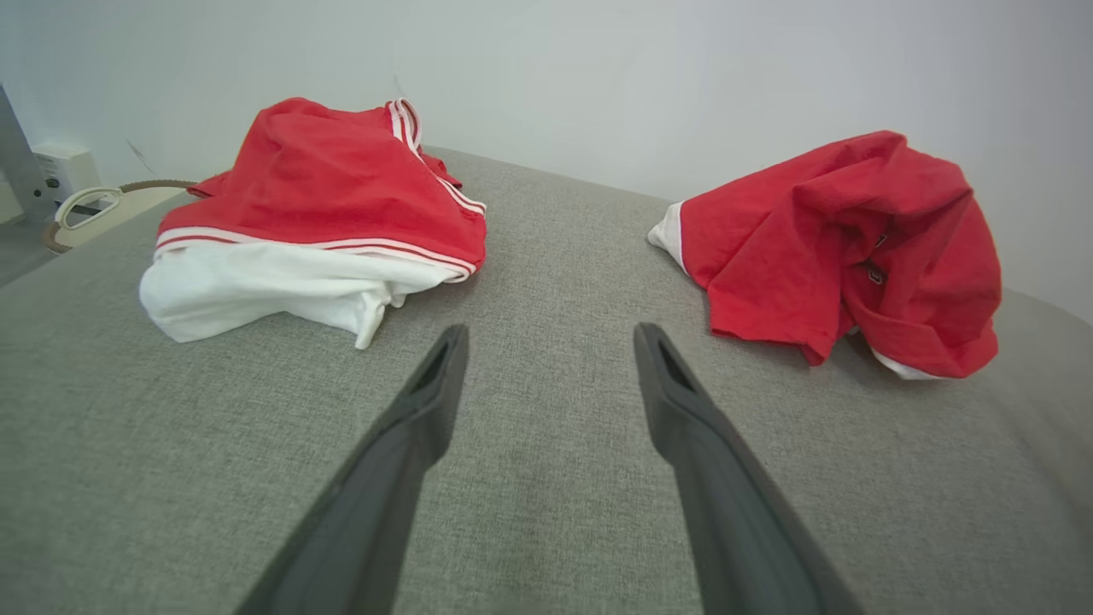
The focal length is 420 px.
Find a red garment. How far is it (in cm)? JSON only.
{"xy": [853, 239], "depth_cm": 23.4}
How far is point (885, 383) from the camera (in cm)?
24.5
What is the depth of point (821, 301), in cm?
23.7
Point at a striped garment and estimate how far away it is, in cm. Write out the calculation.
Location: (333, 197)
Endpoints: (169, 336), (422, 152)
Size in pixels = √((422 − 169)² + (336 − 152)²) = 313 px
True size ≈ 16.2 cm
Depth = focal length × true size / size in pixels = 420 × 16.2 / 313 = 21.7 cm
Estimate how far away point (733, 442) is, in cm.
6.9
